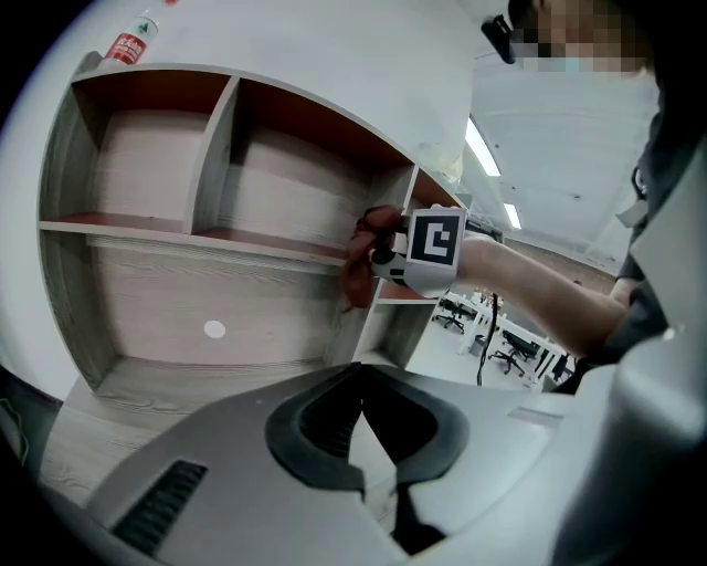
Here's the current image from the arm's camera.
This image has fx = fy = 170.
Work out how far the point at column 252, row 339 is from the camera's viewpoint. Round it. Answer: I'd estimate 14 inches.
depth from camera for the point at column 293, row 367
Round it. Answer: That's 17 inches.
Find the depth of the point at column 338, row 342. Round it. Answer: Roughly 17 inches from the viewpoint.
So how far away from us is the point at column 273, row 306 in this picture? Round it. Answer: Its depth is about 14 inches.
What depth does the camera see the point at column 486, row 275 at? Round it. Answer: About 5 inches from the camera.
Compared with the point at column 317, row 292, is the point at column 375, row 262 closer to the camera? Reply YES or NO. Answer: YES
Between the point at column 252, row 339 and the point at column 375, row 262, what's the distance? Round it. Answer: My estimate is 14 inches.
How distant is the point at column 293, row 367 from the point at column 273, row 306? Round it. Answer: My estimate is 8 inches.
